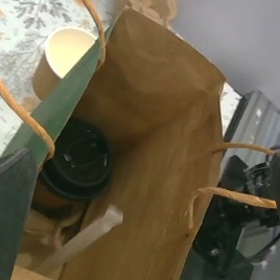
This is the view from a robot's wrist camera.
does the black lid at [75, 159] sit closer to the lens than the spot at [17, 90] does
yep

How far does the spot at [168, 160] lie from the point of view of this shot?
around 0.379 metres

Please tell me the depth of the paper-wrapped straw at [81, 237] as seen from the camera.
around 0.431 metres

How far is the spot at [135, 230] from where the picture was taken?
around 0.361 metres

